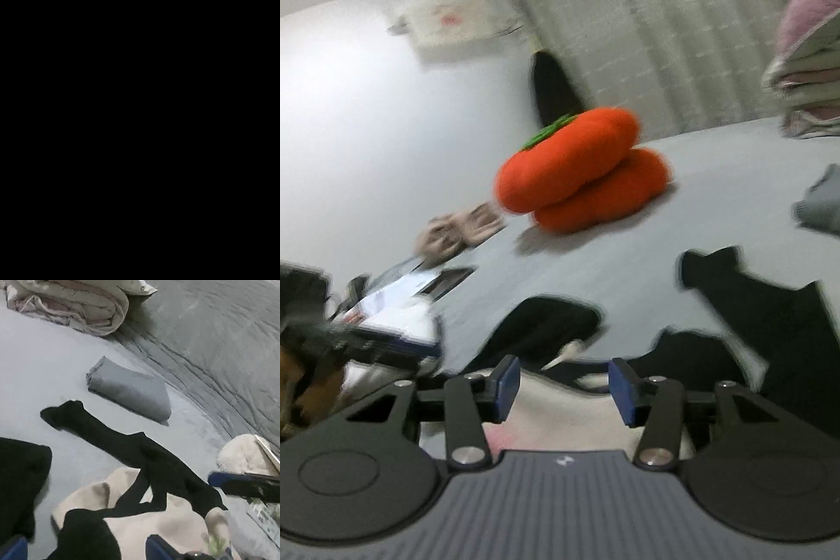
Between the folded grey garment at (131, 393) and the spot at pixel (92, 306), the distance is 63.9 cm.
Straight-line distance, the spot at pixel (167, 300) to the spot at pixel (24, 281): 59.2 cm.
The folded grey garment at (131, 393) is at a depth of 59.9 cm.
